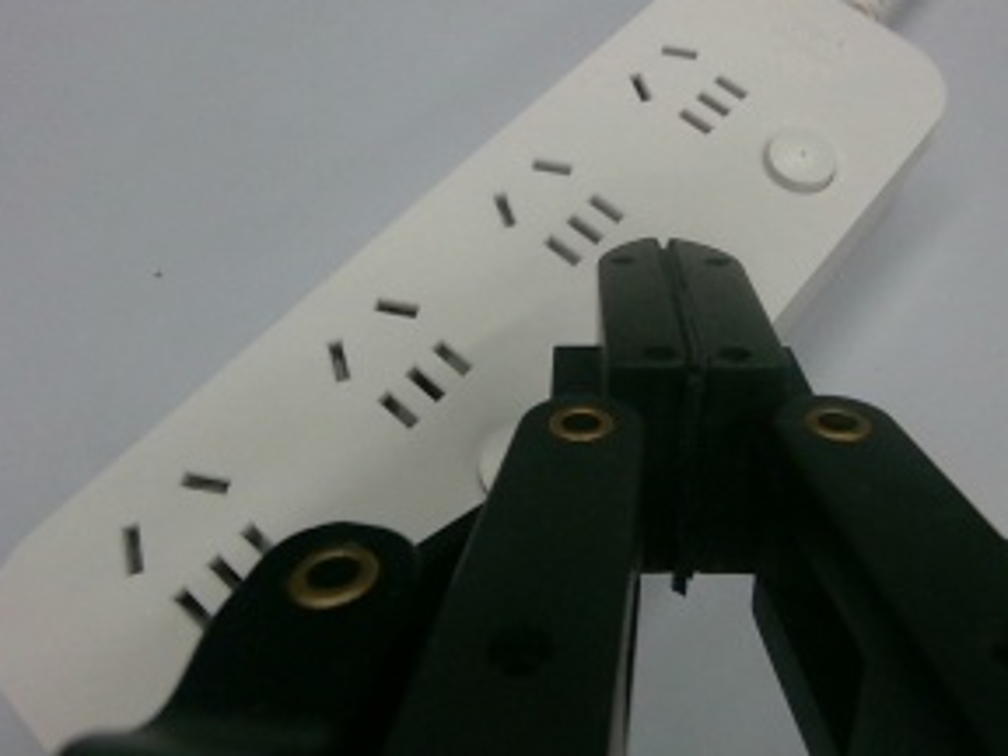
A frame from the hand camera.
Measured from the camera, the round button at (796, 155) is 16cm away.
